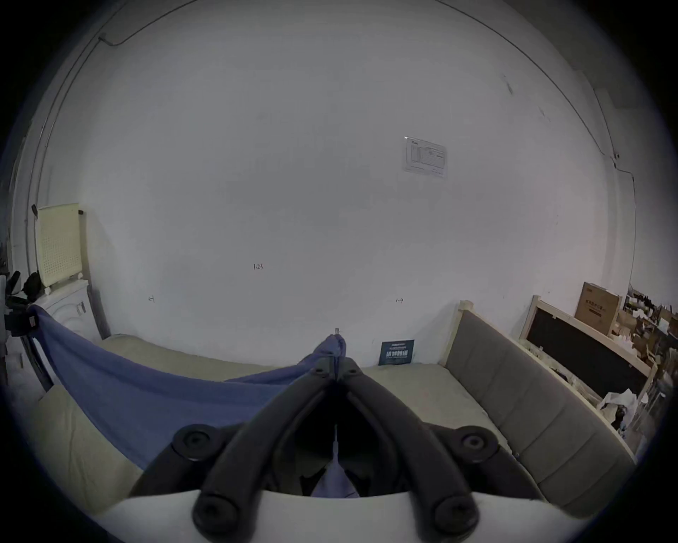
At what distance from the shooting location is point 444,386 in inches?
28.51

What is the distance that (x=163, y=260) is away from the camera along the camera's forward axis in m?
0.703

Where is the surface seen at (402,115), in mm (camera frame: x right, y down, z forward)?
(267, -662, 657)

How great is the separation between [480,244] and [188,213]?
1357mm

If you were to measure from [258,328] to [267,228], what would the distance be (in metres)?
0.437

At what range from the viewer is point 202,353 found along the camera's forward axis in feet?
2.676

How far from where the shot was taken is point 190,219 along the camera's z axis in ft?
2.236

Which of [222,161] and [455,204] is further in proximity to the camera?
[455,204]

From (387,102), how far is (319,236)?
65.7cm

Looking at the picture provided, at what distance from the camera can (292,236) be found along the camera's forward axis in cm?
75.0

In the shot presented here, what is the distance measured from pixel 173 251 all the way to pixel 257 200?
471 mm

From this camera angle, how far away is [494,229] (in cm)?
82.1

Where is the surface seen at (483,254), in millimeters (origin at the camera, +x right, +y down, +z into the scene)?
(737, -90, 849)

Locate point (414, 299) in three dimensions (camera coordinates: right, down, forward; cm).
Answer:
(34.0, 12.6, 86.6)

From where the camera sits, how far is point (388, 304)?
0.859 m

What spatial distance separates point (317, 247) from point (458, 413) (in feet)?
2.825

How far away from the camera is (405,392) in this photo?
28.24 inches

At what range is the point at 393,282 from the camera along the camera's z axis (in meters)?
0.836

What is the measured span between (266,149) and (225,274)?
53.2 cm

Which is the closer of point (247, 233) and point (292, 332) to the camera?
point (247, 233)
